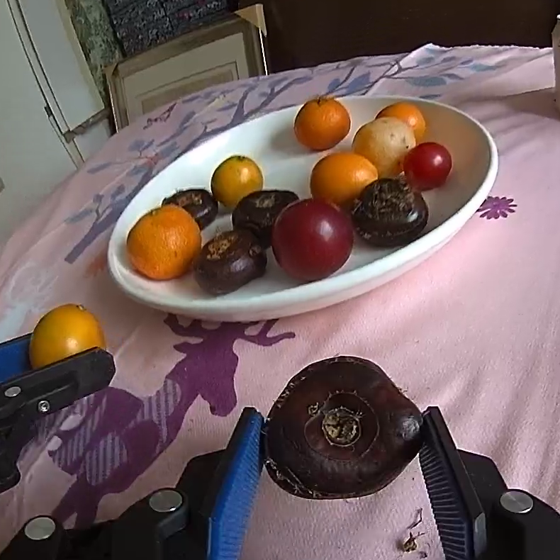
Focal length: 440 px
[INFO] the chestnut at (342, 432) est. width: 1.6 inches
[INFO] Euclidean distance the chestnut at (342, 432) to the white oval plate at (263, 137): 12.4 inches
[INFO] the red fruit at (314, 237) depth estimate: 8.0 inches
